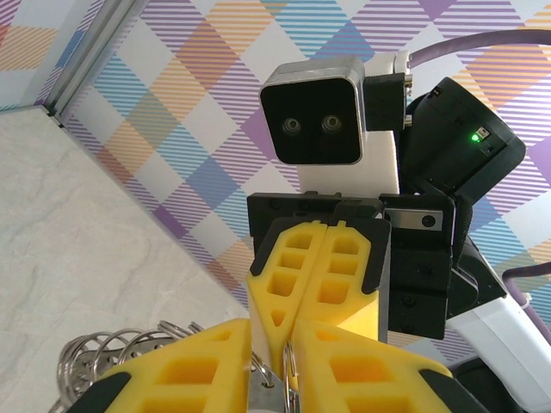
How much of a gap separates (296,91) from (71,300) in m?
0.491

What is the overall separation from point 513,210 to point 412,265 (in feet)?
1.889

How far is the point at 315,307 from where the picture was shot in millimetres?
113

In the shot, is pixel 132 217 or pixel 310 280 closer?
pixel 310 280

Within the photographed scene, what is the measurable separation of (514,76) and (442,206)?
511 mm

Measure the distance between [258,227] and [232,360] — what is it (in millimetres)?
116

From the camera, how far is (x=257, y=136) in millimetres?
654

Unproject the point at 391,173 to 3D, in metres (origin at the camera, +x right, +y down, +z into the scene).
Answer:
(0.057, -0.016, 0.161)

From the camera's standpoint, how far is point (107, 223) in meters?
0.608

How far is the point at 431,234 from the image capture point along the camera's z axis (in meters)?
0.161

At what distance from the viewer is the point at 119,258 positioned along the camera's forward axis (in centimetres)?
58.4

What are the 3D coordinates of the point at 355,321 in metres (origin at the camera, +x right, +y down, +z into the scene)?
(0.027, 0.037, 0.108)

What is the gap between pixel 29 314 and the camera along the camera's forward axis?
1.427ft

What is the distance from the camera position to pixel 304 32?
561 millimetres

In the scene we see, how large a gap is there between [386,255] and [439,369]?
6.8 cm

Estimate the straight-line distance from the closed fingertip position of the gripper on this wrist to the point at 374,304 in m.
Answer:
0.038

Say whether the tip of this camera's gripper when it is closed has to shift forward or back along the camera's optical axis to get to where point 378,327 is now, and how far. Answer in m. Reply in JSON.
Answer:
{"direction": "forward", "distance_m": 0.023}

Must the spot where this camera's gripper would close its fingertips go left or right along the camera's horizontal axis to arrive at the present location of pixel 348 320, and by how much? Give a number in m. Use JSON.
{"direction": "right", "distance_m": 0.024}

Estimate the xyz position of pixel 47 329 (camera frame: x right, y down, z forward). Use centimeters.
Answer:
(-29.3, 16.0, 44.0)

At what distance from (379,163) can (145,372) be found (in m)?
0.131

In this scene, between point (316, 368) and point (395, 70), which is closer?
point (316, 368)

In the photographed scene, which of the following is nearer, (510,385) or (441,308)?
(441,308)

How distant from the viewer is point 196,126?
0.674 m

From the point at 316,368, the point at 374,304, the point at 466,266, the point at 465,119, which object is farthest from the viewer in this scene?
the point at 466,266

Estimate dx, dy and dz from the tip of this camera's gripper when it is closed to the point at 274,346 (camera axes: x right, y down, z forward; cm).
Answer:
(0.0, 0.8, 1.3)

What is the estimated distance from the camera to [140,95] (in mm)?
671

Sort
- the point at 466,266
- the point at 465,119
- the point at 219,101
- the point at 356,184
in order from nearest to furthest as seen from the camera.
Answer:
the point at 356,184 < the point at 465,119 < the point at 466,266 < the point at 219,101
